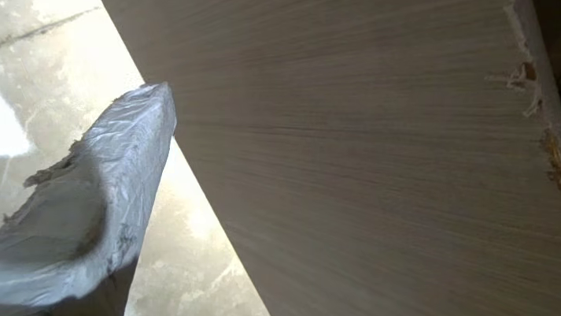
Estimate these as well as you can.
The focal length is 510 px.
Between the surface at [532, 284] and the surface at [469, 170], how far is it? 33 millimeters
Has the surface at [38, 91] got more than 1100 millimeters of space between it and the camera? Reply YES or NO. NO
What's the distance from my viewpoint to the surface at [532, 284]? 122 millimeters
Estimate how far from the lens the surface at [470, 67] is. 103 millimeters
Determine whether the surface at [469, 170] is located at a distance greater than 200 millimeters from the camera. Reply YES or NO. NO
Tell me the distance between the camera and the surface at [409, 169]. 137 millimeters
